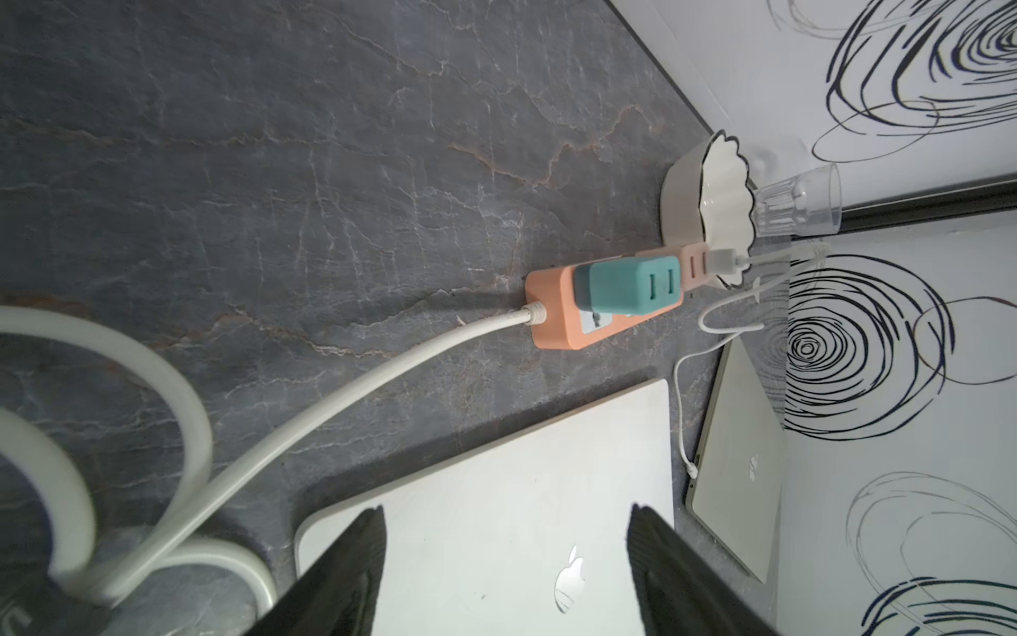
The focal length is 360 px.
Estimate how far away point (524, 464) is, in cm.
21.4
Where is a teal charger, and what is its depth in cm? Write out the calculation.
Position in the image: (630, 285)
Edges: (574, 287), (679, 284)
Apparent span = sqrt((679 - 574)^2 + (287 - 284)^2) = 105 px
Actual span ≈ 5.8 cm
Distance = focal length * actual span / apparent span = 360 * 5.8 / 105 = 19.9 cm
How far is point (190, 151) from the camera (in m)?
0.13
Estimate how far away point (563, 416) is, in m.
0.24
